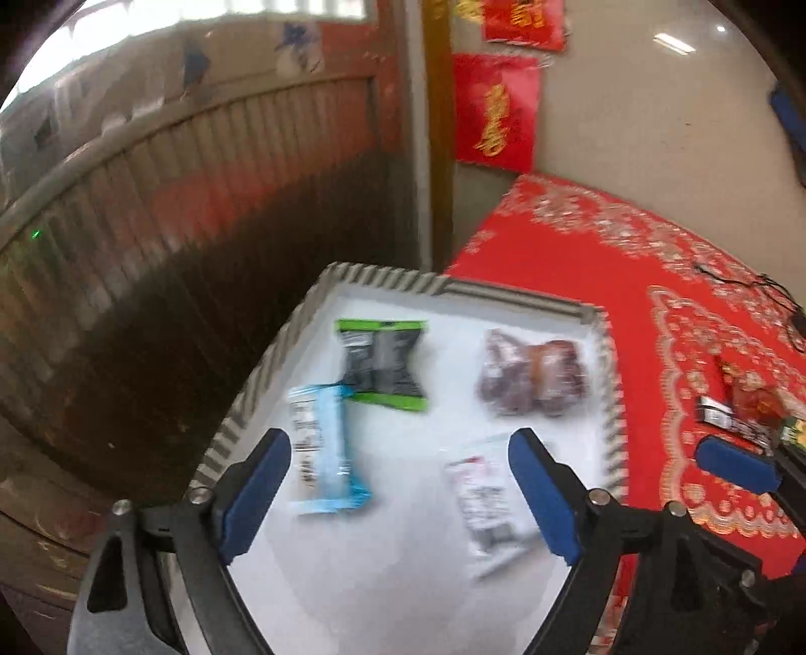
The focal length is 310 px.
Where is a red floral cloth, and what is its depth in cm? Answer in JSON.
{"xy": [558, 237], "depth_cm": 33.4}
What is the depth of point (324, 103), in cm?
29.8
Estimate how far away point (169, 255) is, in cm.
21.6
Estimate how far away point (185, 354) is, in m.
0.265
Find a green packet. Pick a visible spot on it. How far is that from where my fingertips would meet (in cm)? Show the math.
Where the fingertips would meet: pixel (397, 427), depth ~ 13.1 cm
Green packet: pixel (379, 376), depth ~ 18.9 cm
Forward = object depth - fingertip depth = 18.9 - 13.1 = 5.8 cm
Right of the fingertips ~ -1.2 cm
Down from the fingertips ~ -1.7 cm
Distance = sqrt(forward**2 + right**2 + down**2) = sqrt(5.8**2 + (-1.2)**2 + (-1.7)**2) = 6.2 cm
